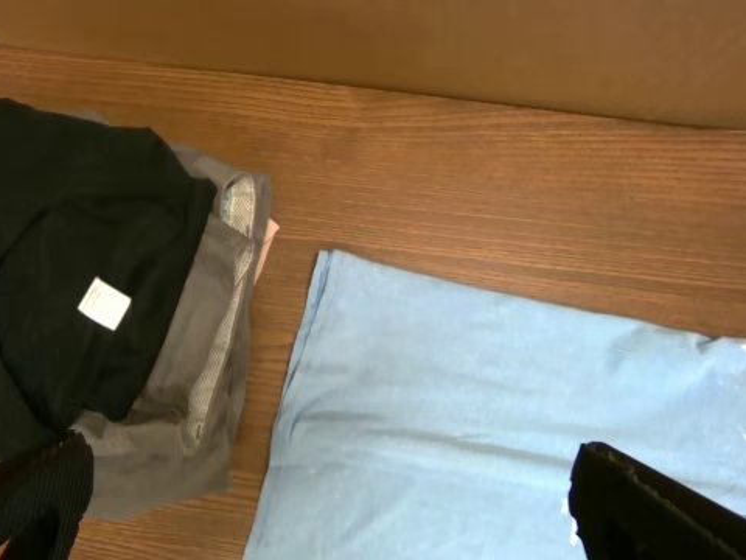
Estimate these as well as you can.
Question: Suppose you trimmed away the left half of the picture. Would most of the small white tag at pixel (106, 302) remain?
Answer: no

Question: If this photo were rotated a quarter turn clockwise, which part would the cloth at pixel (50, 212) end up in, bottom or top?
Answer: top

